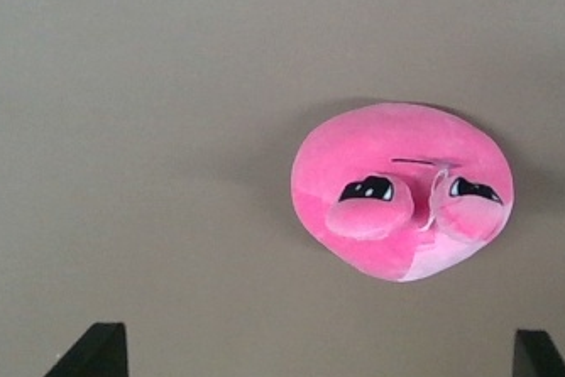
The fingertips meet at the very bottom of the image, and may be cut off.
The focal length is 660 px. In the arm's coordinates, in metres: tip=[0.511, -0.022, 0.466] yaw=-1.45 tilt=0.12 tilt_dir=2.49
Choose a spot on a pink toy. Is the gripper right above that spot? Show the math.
Pink toy: at (403, 191)
Where the gripper would land: (387, 116)
Error right in the image: about 0.015 m
Error up in the image: about -0.038 m
Image right, in the arm's axes = (cos(yaw), sin(yaw)) = (cos(-1.45), sin(-1.45)) = (0.121, -0.993)
Image up, in the arm's axes = (-sin(yaw), cos(yaw)) = (0.993, 0.121)
Move = error right * image right + error up * image up = 0.015 * (0.121, -0.993) + (-0.038) * (0.993, 0.121) = (-0.036, -0.019) m
Goal = tip + move = (0.511, -0.022) + (-0.036, -0.019) = (0.475, -0.041) m
Length of the move = sqrt((-0.036)^2 + (-0.019)^2) = 0.041 m
Lined up (within 0.02 m)? 0.041 >= 0.02, so no
